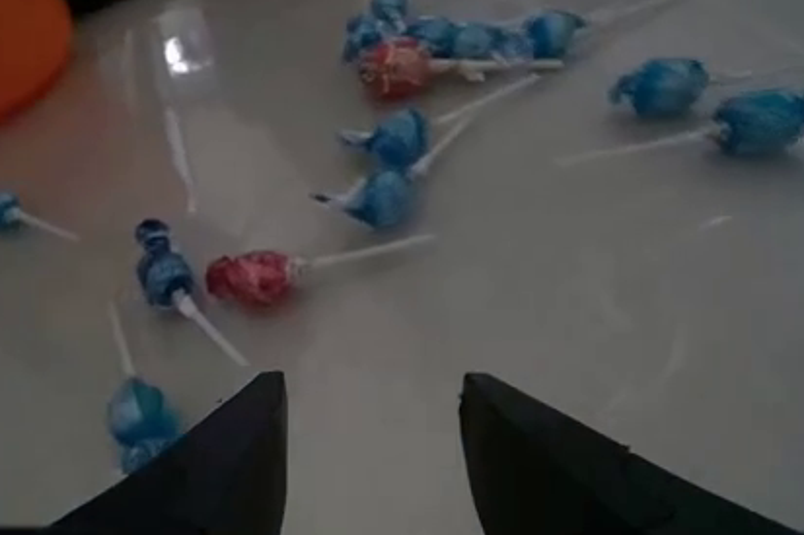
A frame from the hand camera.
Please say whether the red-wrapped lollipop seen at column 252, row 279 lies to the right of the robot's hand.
no
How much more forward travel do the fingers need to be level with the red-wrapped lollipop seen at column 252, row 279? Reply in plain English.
Something like 4.4 inches.
